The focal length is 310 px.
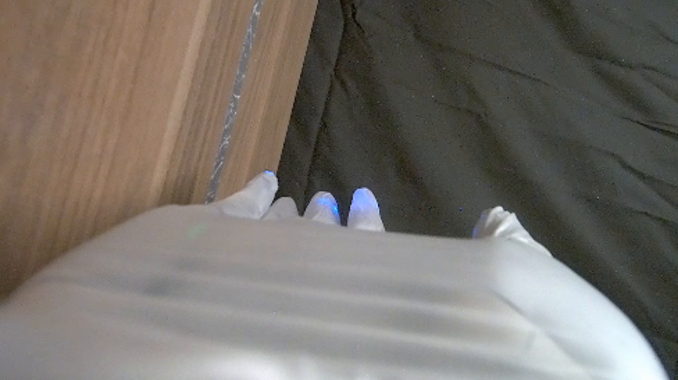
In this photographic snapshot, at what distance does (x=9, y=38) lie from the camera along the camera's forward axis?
85mm

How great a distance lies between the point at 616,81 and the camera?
0.561m

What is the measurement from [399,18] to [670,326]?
715 millimetres

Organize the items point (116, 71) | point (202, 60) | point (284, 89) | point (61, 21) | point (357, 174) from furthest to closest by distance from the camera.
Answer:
point (357, 174)
point (284, 89)
point (202, 60)
point (116, 71)
point (61, 21)

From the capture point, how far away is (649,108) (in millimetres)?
564

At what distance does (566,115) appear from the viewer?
54.8cm

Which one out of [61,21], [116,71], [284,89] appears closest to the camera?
[61,21]

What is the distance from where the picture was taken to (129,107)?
0.136 m

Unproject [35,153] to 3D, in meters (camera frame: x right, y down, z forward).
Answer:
(-0.096, -0.011, 0.100)

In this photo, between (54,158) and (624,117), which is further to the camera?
(624,117)

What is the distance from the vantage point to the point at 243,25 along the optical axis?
234 mm

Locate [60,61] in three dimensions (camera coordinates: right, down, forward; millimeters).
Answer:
(-89, -38, 100)

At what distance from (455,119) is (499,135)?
0.085 metres

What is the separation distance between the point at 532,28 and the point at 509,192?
0.949 ft

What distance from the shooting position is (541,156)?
1.774 feet

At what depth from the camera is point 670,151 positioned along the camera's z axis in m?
0.564

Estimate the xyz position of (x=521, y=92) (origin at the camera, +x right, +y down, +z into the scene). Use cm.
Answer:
(33.2, -16.5, 54.4)

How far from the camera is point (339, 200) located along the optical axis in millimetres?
517

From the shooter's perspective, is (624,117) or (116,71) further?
(624,117)

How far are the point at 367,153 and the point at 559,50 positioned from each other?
16.06 inches

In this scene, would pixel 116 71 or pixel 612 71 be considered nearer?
pixel 116 71

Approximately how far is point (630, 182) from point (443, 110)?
14.70 inches

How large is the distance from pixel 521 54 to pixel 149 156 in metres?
0.619
